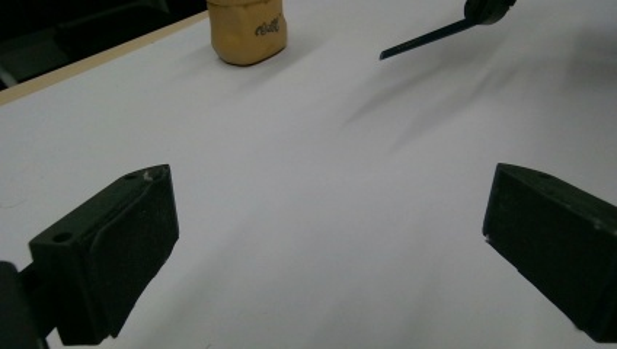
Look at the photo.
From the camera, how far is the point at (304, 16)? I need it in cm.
The point at (304, 16) sits 44.2 cm from the camera.
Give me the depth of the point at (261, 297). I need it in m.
The z-distance from the camera to the point at (261, 297) is 0.152 m.
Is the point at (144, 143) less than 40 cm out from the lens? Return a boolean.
True
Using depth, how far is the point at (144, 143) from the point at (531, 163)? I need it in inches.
A straight line from the point at (144, 143) to the point at (531, 163) would be 11.1 in long.
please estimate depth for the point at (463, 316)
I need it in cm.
The distance from the camera to the point at (463, 316) is 14.0 cm.
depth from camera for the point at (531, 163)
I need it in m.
Seen from the camera, the point at (531, 163) lies at a depth of 0.206 m.
